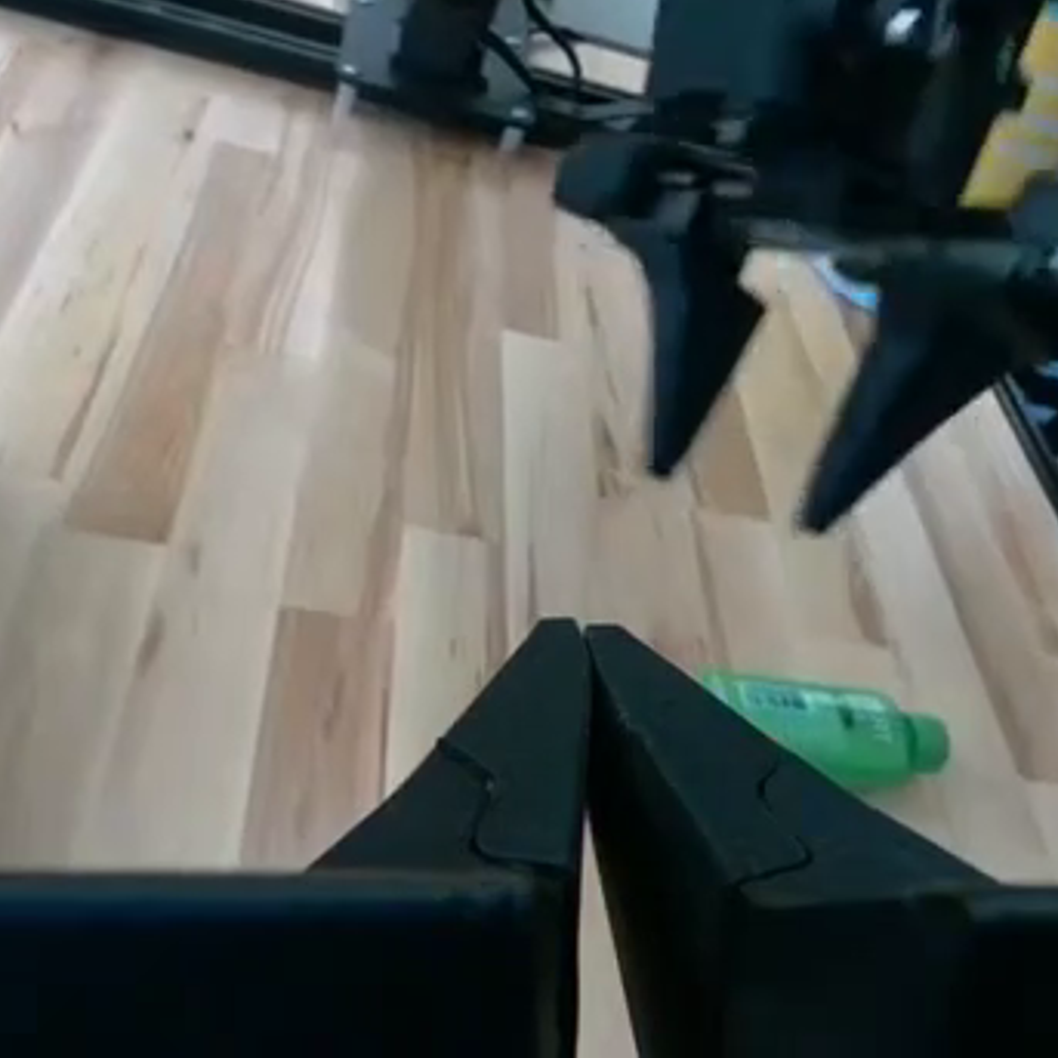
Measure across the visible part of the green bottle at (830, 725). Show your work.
Actual span ≈ 9.9 cm
Opposite edges: (707, 671), (933, 771)
Span in the image = sqrt((933 - 707)^2 + (771 - 671)^2) = 247 px
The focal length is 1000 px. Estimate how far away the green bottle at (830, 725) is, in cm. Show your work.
Distance = focal length * actual span / span in the image = 1000 * 9.9 / 247 = 40.1 cm
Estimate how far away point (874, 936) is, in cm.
4.2
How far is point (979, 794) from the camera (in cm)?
40.8
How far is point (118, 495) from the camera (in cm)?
38.9
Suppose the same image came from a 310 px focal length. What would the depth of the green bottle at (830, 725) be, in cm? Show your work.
Distance = focal length * actual span / span in the image = 310 * 9.9 / 247 = 12.4 cm
